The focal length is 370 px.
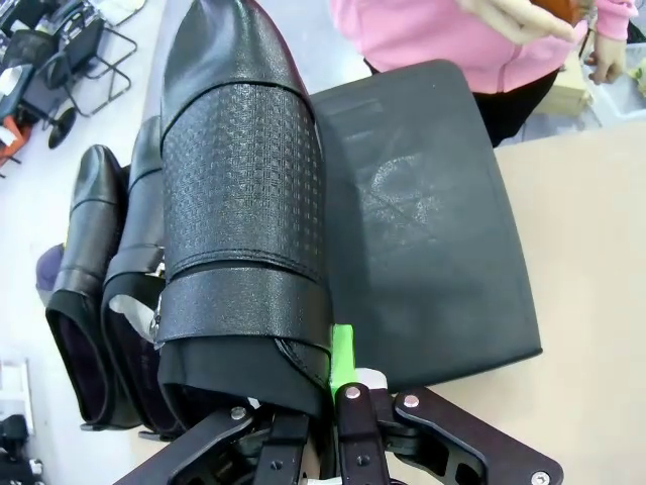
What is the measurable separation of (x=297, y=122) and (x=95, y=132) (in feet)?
8.252

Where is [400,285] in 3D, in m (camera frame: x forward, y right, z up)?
(0.274, 0.057, -0.028)

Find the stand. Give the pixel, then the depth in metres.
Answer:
[424, 222], 0.270 metres

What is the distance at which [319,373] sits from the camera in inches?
4.28

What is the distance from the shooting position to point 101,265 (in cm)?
26.8

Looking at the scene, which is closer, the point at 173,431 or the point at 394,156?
the point at 173,431

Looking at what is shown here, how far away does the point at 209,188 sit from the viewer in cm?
11.6

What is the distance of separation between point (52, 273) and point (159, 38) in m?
2.129

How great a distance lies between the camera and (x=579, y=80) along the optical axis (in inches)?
39.82

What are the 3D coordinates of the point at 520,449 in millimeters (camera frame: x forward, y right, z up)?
(71, 48, -49)

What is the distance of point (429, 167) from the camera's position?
26.9 cm

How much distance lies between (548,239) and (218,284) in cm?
33.4

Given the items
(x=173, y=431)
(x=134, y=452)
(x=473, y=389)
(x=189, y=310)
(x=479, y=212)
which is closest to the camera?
(x=189, y=310)

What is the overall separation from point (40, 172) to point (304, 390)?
3009 mm

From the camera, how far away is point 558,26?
8.30 inches

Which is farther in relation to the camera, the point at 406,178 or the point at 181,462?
the point at 406,178

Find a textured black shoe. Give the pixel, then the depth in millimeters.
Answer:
[242, 202], 115 millimeters

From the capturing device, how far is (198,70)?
0.427ft

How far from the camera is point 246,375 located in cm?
9.8
